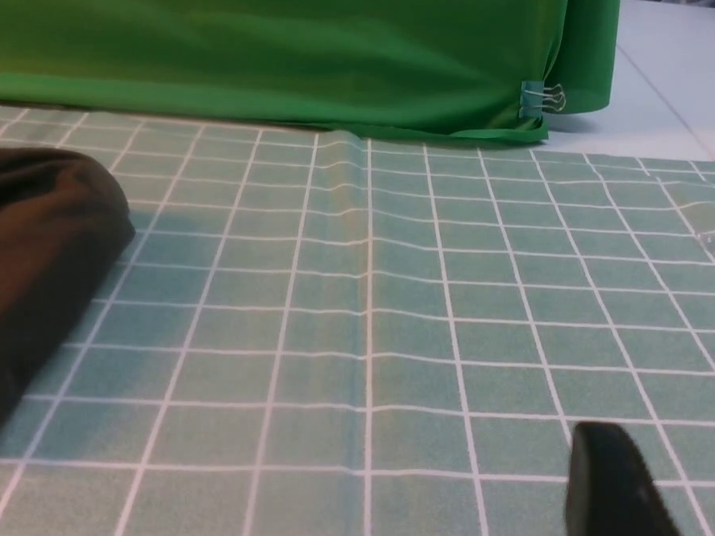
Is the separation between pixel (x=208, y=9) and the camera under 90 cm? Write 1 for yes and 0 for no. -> 1
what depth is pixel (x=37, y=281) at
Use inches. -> 14.8
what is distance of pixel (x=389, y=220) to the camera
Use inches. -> 20.9
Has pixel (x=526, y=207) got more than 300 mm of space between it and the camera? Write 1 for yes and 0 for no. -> 1
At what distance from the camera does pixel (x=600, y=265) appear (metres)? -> 0.489
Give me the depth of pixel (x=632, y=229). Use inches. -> 21.1
